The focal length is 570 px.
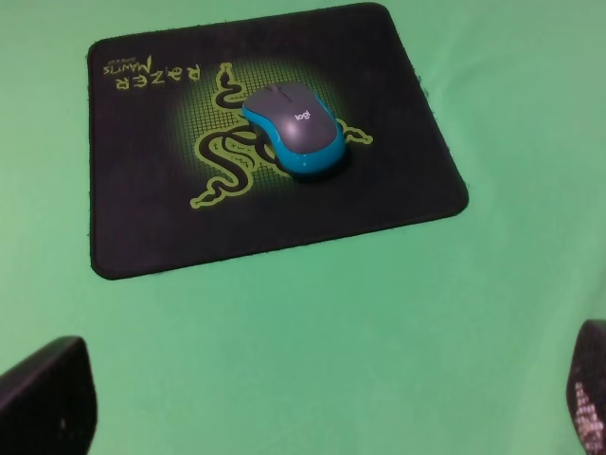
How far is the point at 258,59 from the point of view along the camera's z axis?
1.655 ft

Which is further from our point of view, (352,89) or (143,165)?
(352,89)

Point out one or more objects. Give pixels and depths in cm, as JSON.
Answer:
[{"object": "mouse", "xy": [295, 128], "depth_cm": 41.7}]

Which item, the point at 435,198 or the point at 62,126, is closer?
the point at 435,198

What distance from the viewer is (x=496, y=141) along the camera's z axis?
45.9cm

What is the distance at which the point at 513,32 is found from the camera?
528mm

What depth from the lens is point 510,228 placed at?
41.5 cm

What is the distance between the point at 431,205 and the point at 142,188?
0.215 metres

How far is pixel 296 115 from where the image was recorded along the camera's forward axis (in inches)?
16.54

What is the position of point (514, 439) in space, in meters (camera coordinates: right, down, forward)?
(0.120, 0.121, 0.338)

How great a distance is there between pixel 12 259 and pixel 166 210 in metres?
0.107

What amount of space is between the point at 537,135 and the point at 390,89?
0.124 meters

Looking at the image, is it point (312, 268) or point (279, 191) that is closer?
point (312, 268)

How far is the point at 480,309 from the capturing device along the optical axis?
38.2 centimetres

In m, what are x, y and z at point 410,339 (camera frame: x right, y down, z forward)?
(0.065, 0.070, 0.370)

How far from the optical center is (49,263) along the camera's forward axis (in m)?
0.397

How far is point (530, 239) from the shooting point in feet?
1.349

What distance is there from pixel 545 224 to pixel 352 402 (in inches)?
7.63
